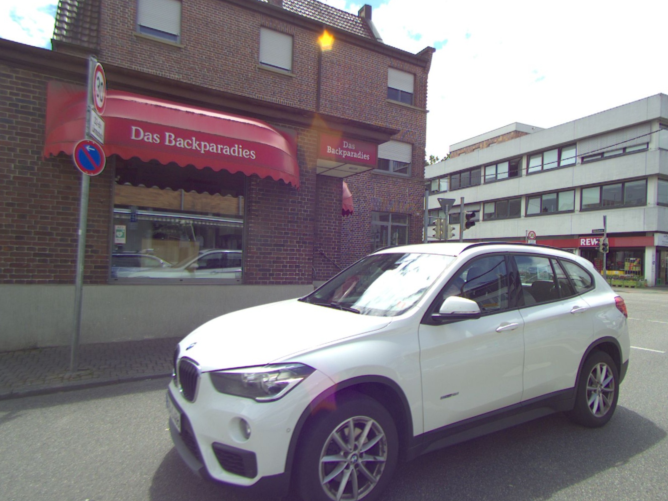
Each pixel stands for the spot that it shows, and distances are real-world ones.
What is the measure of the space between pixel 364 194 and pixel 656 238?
23.2 meters

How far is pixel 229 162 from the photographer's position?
6.38 meters

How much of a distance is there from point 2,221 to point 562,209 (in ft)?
120

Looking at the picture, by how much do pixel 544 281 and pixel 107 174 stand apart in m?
6.40

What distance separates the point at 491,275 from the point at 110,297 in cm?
578

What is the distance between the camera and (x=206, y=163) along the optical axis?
7.39 meters

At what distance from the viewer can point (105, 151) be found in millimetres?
5623

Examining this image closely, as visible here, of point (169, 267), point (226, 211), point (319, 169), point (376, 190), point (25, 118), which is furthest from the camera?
point (376, 190)

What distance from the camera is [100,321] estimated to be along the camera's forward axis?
6.45 m

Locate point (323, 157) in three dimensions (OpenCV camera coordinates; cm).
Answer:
(-22, -182, 845)

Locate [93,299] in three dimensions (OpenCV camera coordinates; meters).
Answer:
(-3.70, 0.73, 6.40)

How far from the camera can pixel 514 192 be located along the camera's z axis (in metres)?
37.6

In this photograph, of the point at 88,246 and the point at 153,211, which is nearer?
the point at 88,246

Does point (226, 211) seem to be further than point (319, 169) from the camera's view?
Yes

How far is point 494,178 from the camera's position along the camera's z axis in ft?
133

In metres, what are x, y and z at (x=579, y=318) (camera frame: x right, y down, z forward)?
(2.14, 0.57, 3.59)

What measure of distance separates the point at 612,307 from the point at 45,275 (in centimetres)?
727

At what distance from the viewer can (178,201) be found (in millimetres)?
17603

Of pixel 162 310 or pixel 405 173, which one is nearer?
pixel 162 310

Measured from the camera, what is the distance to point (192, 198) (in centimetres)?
1721

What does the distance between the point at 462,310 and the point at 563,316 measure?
41.9 inches

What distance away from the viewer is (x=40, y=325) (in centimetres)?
605

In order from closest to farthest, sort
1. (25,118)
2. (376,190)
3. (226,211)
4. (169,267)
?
(25,118) < (169,267) < (226,211) < (376,190)
